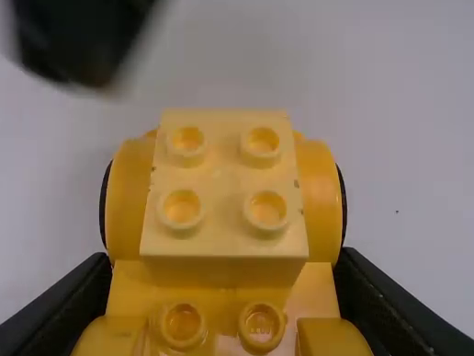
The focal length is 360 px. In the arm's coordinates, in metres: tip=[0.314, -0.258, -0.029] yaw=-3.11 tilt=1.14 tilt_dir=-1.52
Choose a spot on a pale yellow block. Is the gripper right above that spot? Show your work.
Pale yellow block: pixel (222, 193)
Spot straight below the gripper: (222, 270)
Offset right in the image ≈ 0.002 m
Offset up in the image ≈ 0.002 m
Image right, in the arm's axes = (cos(yaw), sin(yaw)) = (cos(-3.11), sin(-3.11)) = (-1.000, -0.032)
Image up, in the arm's axes = (-sin(yaw), cos(yaw)) = (0.032, -1.000)
Move = offset right · image right + offset up · image up = 0.002 · (-1.000, -0.032) + 0.002 · (0.032, -1.000) = (-0.002, -0.002) m
Goal = tip + move = (0.314, -0.258) + (-0.002, -0.002) = (0.312, -0.260) m
Distance to move = √((-0.002)² + (-0.002)²) = 0.003 m
Lined up (within 0.02 m)? 0.003 < 0.02, so yes
